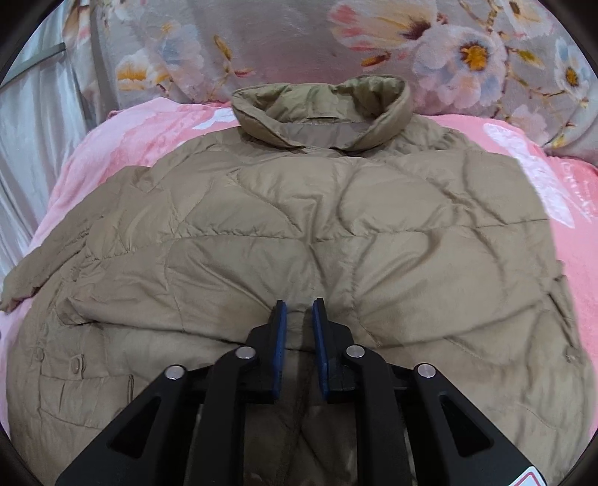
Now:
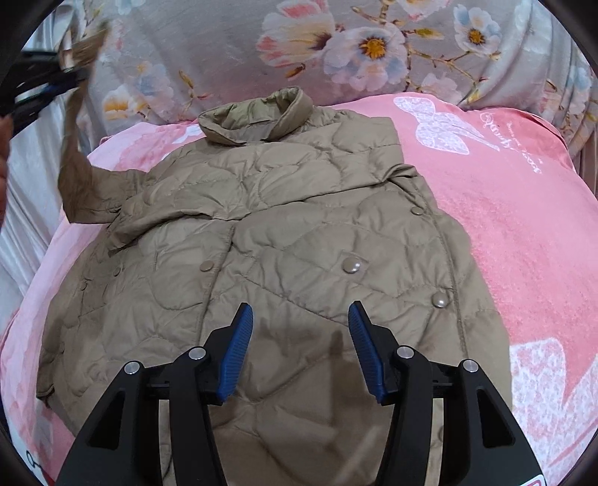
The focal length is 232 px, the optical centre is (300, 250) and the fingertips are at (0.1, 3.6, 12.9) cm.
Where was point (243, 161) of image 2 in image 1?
[315, 198]
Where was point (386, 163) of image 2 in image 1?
[548, 260]
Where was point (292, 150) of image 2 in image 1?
[409, 189]
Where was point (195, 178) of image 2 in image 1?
[211, 217]
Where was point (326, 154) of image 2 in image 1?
[466, 214]
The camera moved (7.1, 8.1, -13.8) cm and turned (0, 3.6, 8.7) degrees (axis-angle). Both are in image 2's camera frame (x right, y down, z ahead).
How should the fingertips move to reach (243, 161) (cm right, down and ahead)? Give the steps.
Match in image 1: (315, 198)
Lens distortion: too large to triangulate
Depth ~ 29.3 cm
Right of the camera ~ -7.7 cm
Down from the camera ~ -12.2 cm
From the fingertips = (right, down, depth) - fingertips = (-7.7, -12.2, 29.3) - (0.1, 3.6, 12.9) = (-7.8, -15.8, 16.4) cm
Between the fingers? no
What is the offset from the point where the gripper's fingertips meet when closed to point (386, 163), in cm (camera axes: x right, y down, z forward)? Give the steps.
Match in image 1: (548, 260)
Lens distortion: too large to triangulate
Depth ~ 24.9 cm
Right of the camera ~ 10.3 cm
Down from the camera ~ -10.5 cm
From the fingertips = (right, down, depth) - fingertips = (10.3, -10.5, 24.9) - (0.1, 3.6, 12.9) = (10.2, -14.1, 12.0) cm
Between the fingers? no
